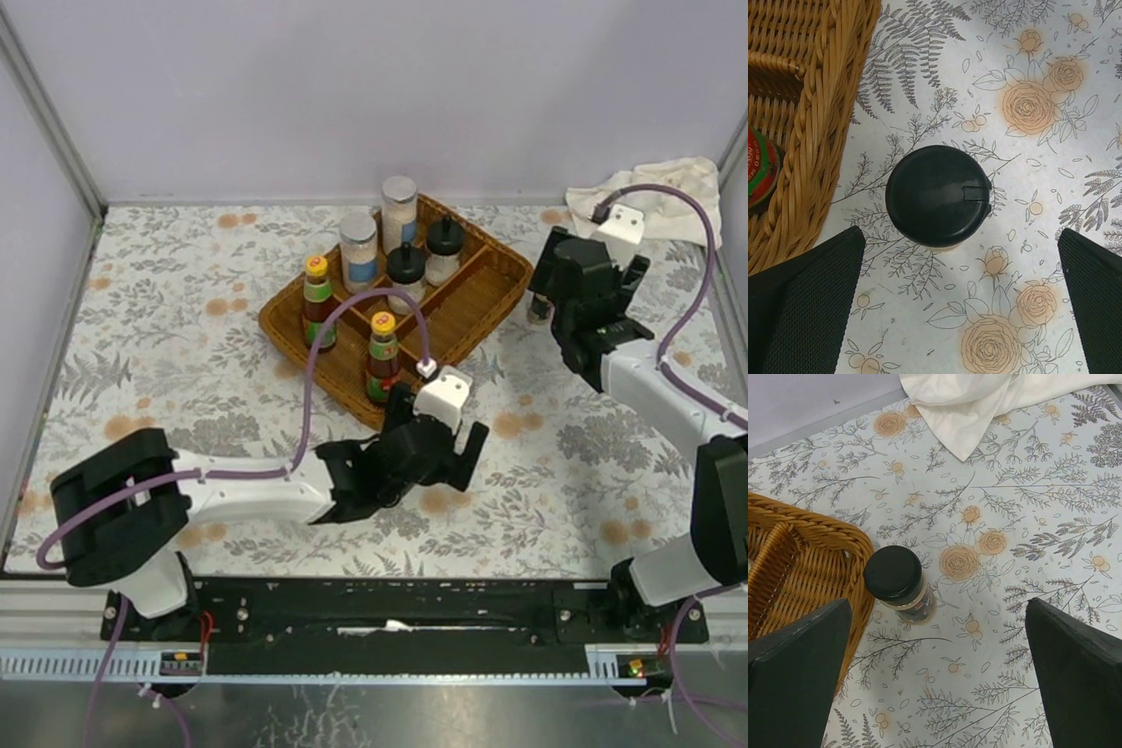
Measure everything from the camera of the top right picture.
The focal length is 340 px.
Input: What distance lies between the black-lidded jar at pixel (937,196) and the tips of the gripper?
Output: approx. 2.8 centimeters
